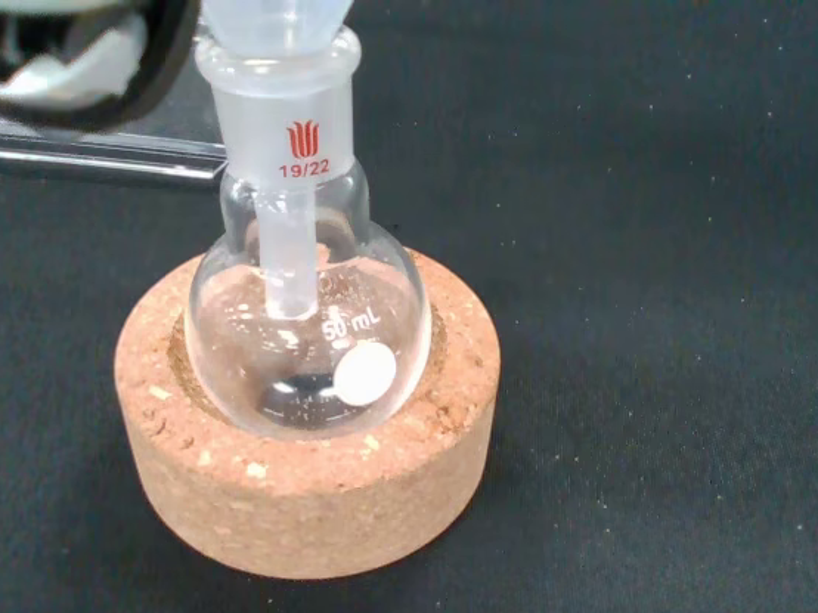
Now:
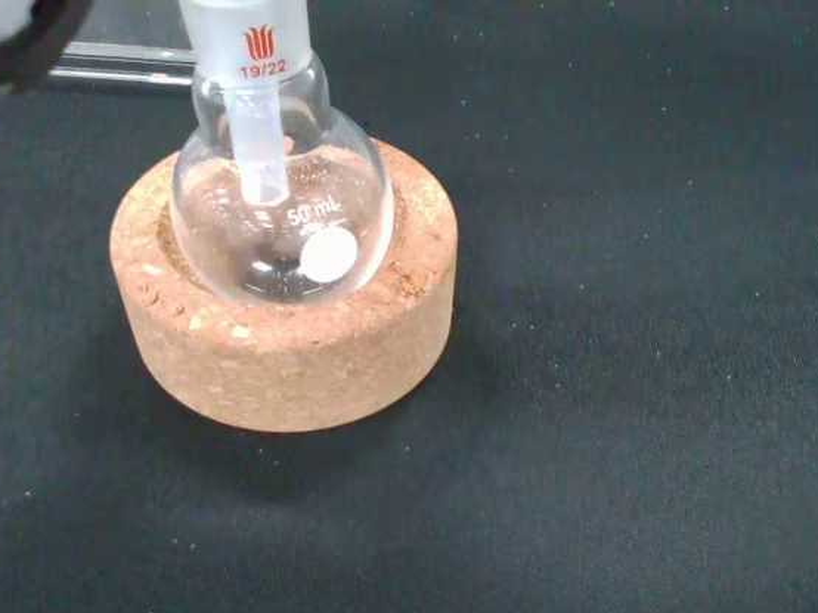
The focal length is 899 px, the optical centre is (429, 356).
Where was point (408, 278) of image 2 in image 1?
[446, 411]
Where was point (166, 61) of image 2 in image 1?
[188, 153]
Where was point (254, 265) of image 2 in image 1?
[275, 386]
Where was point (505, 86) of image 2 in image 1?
[542, 189]
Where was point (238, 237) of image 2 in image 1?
[258, 356]
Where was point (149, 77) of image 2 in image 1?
[169, 169]
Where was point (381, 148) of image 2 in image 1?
[417, 259]
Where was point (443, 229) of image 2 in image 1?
[485, 354]
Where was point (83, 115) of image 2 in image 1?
[96, 208]
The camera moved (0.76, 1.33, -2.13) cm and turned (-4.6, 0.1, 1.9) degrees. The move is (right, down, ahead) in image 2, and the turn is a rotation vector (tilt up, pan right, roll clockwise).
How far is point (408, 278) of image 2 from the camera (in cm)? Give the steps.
In image 1: (446, 411)
Lens distortion: small
Without the rotation = (446, 411) rotated by (4.6, -0.1, -1.9) degrees = (445, 338)
Parallax in y = 338 - 278 = 60 px
Pixels from centre = 338 - 356 = -18 px
Depth = (focal length · move down - pixels from centre · move ahead) / parallax = (899 · 1.33 - (-18) · (-2.13)) / 60 = (1195.67 - 38.34) / 60 = 1157.33 / 60 = 19.3 cm
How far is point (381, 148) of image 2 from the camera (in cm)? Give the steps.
In image 1: (417, 259)
Lens distortion: small
Without the rotation = (417, 259) rotated by (4.6, -0.1, -1.9) degrees = (411, 186)
Parallax in y = 186 - 148 = 38 px
Pixels from centre = 186 - 356 = -170 px
Depth = (focal length · move down - pixels from centre · move ahead) / parallax = (899 · 1.33 - (-170) · (-2.13)) / 38 = (1195.67 - 362.1) / 38 = 833.57 / 38 = 21.9 cm
